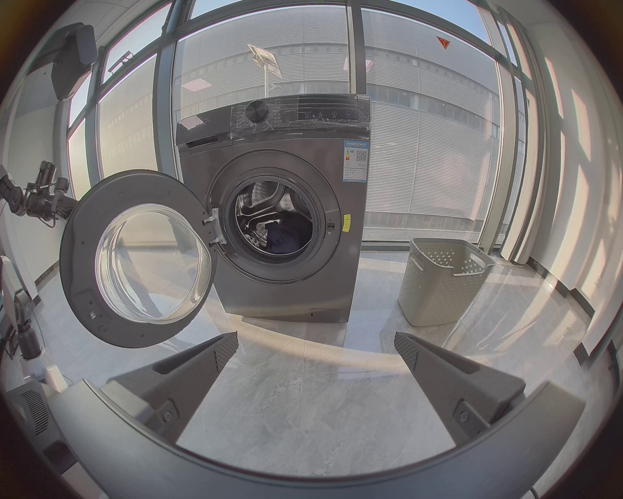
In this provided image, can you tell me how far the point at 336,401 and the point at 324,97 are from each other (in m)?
0.885

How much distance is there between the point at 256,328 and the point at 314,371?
322mm

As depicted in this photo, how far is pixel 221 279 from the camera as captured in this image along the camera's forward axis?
634 millimetres

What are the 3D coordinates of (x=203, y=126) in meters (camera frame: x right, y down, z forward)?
(-0.316, -0.352, 0.365)

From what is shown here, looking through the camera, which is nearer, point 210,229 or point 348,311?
point 210,229

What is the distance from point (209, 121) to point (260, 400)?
0.876m

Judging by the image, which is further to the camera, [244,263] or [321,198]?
[244,263]

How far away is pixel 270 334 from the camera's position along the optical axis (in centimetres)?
67.3

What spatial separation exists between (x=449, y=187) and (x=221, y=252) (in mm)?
1596

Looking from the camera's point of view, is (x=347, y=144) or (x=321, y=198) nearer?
(x=347, y=144)

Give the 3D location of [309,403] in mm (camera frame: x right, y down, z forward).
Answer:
(-14, 501, 428)

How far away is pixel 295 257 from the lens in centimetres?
57.8

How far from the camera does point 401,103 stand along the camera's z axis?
2.652 feet

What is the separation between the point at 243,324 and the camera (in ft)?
2.338

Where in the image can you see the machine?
(293, 195)

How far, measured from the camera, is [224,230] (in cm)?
53.3

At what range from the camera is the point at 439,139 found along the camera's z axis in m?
0.899

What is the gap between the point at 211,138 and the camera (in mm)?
386
